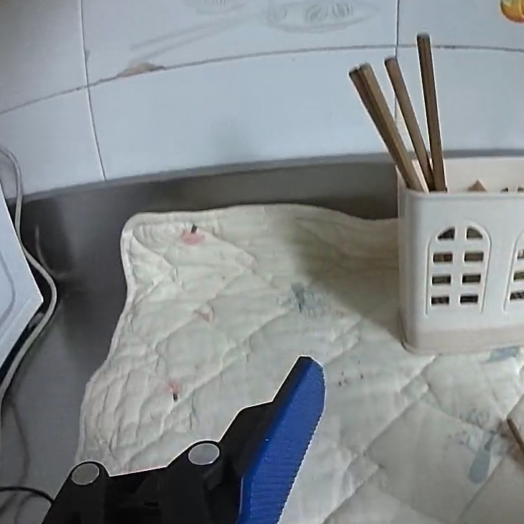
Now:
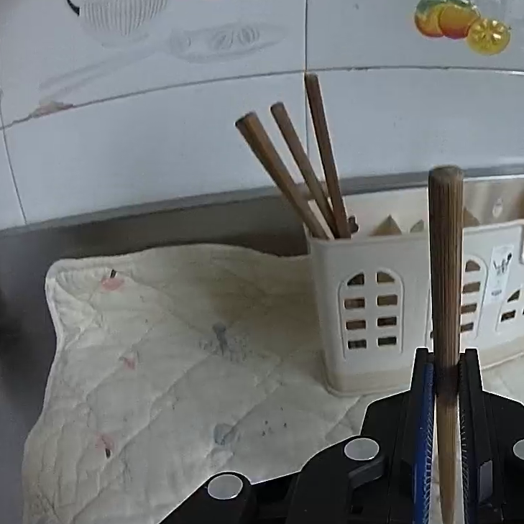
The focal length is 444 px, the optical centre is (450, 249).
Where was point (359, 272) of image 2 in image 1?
[450, 227]
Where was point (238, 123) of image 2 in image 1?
[352, 74]
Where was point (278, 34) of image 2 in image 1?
[371, 10]
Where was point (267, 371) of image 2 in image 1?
[345, 328]
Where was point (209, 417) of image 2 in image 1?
[284, 367]
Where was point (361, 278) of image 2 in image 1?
[451, 233]
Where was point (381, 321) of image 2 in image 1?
[465, 278]
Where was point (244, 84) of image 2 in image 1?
[338, 55]
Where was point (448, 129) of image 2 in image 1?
out of view
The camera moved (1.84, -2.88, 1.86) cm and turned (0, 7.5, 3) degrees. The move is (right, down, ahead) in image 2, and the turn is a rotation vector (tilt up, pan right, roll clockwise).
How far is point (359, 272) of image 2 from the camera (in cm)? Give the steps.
Match in image 1: (450, 227)
Lens distortion: small
With the camera's turn undone = (450, 227) rotated by (0, -7.5, -3) degrees = (390, 228)
Shift in y = 228 − 272 = -44 px
Pixels from centre = 228 − 249 = -21 px
Depth = (focal length × move down − pixels from centre × move ahead) / shift = (444 × (-2.88) − (-21) × 1.86) / (-44) = (-1278.72 − (-39.06)) / (-44) = -1239.66 / (-44) = 28.2 cm
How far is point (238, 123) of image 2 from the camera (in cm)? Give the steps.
Match in image 1: (352, 74)
Lens distortion: too large to triangulate
Depth by eye ≈ 19.6 cm
